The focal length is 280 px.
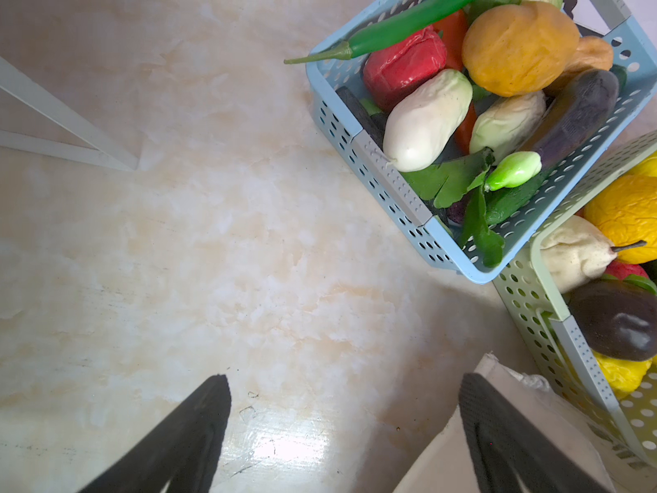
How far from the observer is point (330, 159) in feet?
0.91

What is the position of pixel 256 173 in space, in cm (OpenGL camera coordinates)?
(-6.8, 6.7, -26.8)

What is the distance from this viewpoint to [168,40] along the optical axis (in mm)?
262

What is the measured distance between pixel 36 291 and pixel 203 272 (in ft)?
0.42

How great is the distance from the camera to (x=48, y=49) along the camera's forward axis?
0.25m

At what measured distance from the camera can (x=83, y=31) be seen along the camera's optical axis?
9.95 inches

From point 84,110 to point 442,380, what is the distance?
0.41 m

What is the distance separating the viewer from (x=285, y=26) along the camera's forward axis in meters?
0.28

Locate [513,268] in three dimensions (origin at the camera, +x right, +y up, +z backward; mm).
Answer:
(173, -19, -250)

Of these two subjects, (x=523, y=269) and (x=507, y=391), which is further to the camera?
(x=523, y=269)

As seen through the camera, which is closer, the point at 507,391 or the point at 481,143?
the point at 507,391

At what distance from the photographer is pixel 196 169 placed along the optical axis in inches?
10.24

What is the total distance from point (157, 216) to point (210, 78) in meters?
0.13

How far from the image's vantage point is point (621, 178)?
22.9 cm

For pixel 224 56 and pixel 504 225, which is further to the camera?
pixel 224 56

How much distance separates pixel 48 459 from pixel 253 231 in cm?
22.7

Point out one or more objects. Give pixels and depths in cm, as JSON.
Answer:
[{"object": "light blue plastic basket", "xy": [374, 149], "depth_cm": 19.7}]

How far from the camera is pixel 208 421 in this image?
9.3 centimetres
